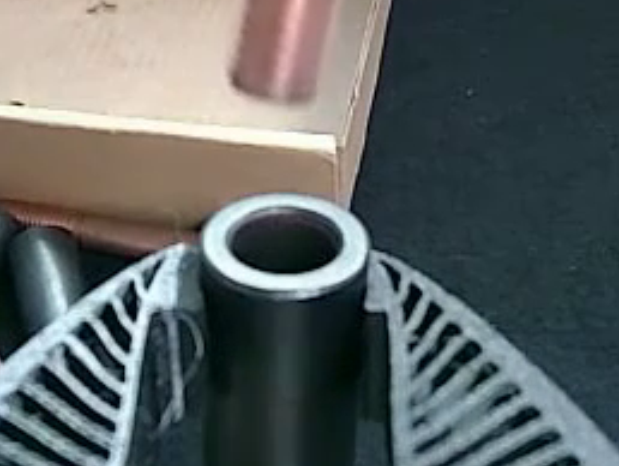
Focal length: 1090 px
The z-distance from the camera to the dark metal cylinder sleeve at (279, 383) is 12.3 centimetres.
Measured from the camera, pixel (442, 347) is 11.5 centimetres away.
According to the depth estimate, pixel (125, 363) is 11.0 centimetres from the camera.
